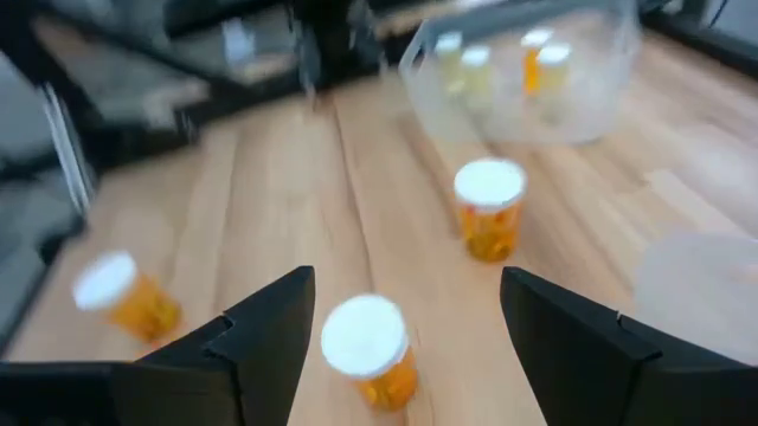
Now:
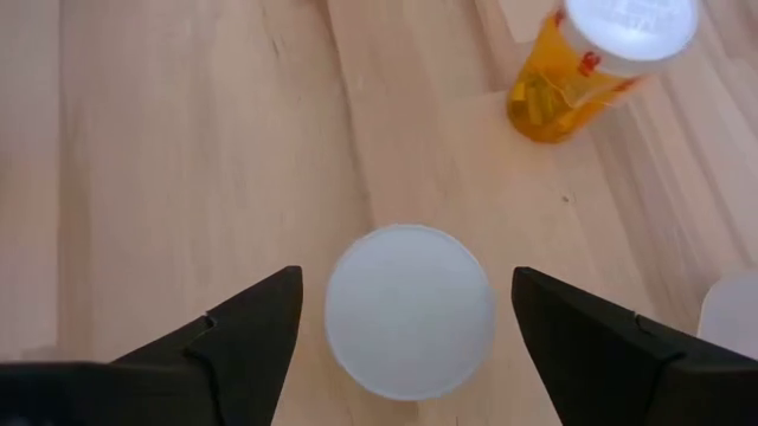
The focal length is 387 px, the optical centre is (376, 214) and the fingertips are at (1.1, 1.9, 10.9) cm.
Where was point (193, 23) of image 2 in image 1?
[288, 228]
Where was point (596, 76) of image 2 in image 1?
[478, 216]
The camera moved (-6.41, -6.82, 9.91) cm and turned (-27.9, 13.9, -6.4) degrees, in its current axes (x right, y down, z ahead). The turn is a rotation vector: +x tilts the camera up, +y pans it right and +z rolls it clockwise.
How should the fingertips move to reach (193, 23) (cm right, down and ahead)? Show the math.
Same point in image 1: (288, 228)
Lens distortion: small, but the point shifts too little to triangulate reliably
Depth ≈ 20.7 cm
Right of the camera ≈ -9.9 cm
Down from the camera ≈ -10.4 cm
From the fingertips = (right, down, depth) − fingertips = (-9.9, -10.4, 20.7) − (1.1, 1.9, 10.9) = (-11.0, -12.3, 9.8) cm
If I closed now, would that point be between the fingertips? no
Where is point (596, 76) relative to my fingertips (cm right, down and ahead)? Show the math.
Same point in image 1: (478, 216)
Lens distortion: small
Without the rotation = (478, 216) rotated by (27.9, -13.9, 6.4) degrees = (397, 22)
Disparity in x = 397 − 596 = -199 px
Pixels from centre = 397 − 376 = 21 px
Depth = (focal length × move right − pixels from centre × move ahead) ÷ disparity = (387 × (-6.41) − 21 × 9.91) ÷ (-199) = (-2480.67 − 208.11) ÷ (-199) = -2688.78 ÷ (-199) = 13.5 cm
Right of the camera ≈ 7.8 cm
Down from the camera ≈ -4.9 cm
From the fingertips = (right, down, depth) − fingertips = (7.8, -4.9, 13.5) − (1.1, 1.9, 10.9) = (6.7, -6.8, 2.6) cm
If I closed now, would that point be between the fingertips? no
